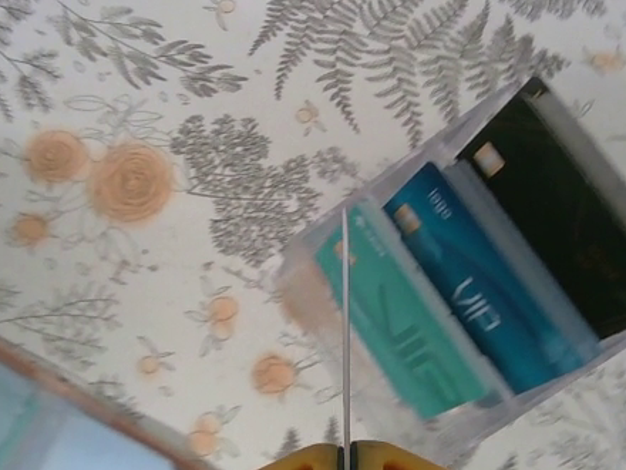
What is the true 3D distance from the point at (242,278) to the point at (356,137)? (Unit: centimeters)
8.8 cm
What is the true 3D distance from the point at (170,150) to the point at (579,195)? (Unit: centimeters)
19.0 cm
What is the true 3D distance from the point at (211,108) to the point at (191,409)? (Unit: centimeters)
14.6 cm
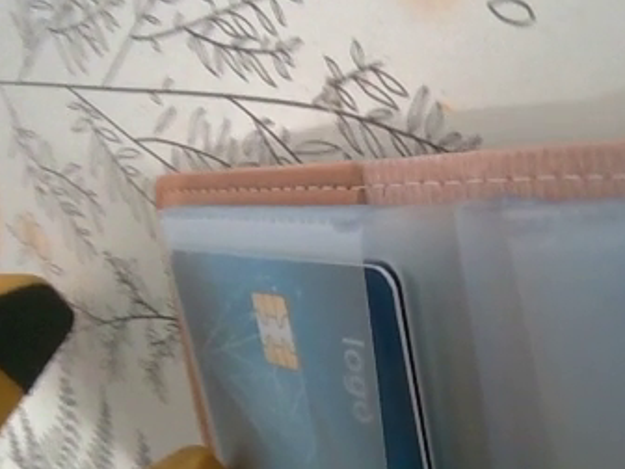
What is the true 3D distance from the credit card near (294,388) to the point at (512,114)? (Unit: centimeters)
5.3 cm
What is the true 3D distance from the point at (82,4) to the point at (276,259)? (Unit: centimeters)
7.7 cm
What is the true 3D distance from the point at (410,293) to the point at (560,442)? (Unit: centimeters)
2.6 cm
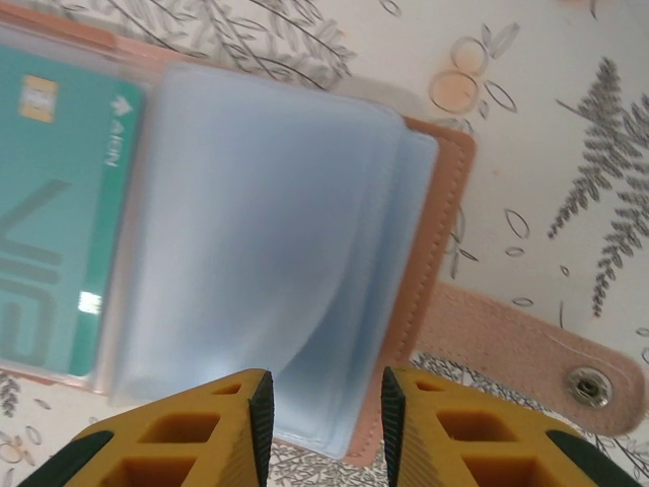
What is the true 3D distance from the teal credit card near (56,203) to the point at (626,68)? (Unit: centimeters)
16.0 cm
What is the true 3D distance from the point at (400,410) to the point at (77,395)? (Unit: centimeters)
10.8 cm
What is the true 3D distance from the point at (254,404) to the point at (31,357)? (Unit: centimeters)
8.6 cm
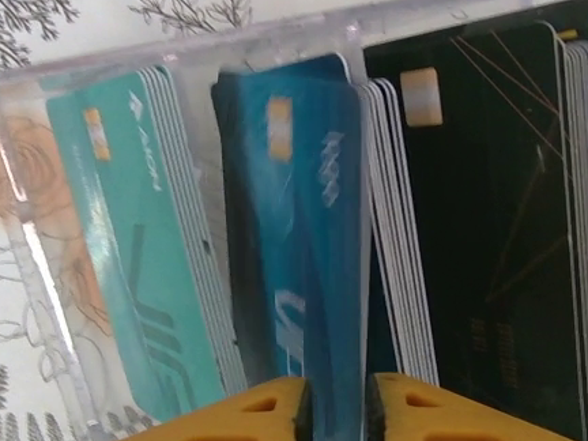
What is the true 3D distance from the point at (391,330) to the point at (448,432)? (Unit: centimeters)
3.1 cm
What is the true 3D distance from the point at (530,158) to the point at (429,45)? (Unit: centimeters)
2.7 cm
What is the true 3D distance from the point at (56,121) to the point at (402,355)? (Unit: centimeters)
9.8 cm
